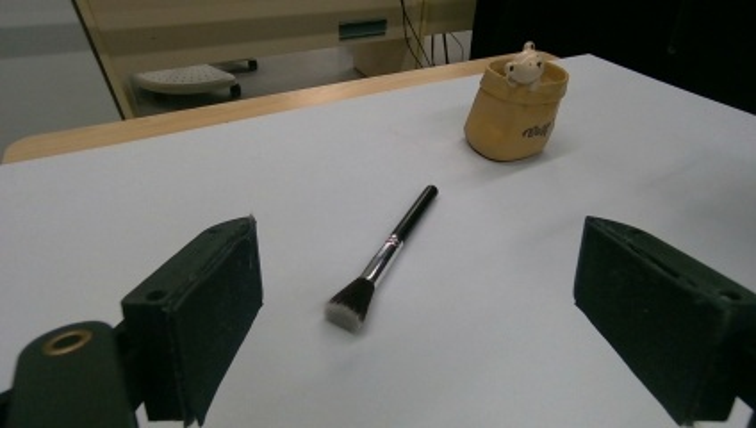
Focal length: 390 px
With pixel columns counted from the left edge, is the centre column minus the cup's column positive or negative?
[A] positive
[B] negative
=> B
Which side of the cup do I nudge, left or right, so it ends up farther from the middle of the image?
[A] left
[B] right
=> A
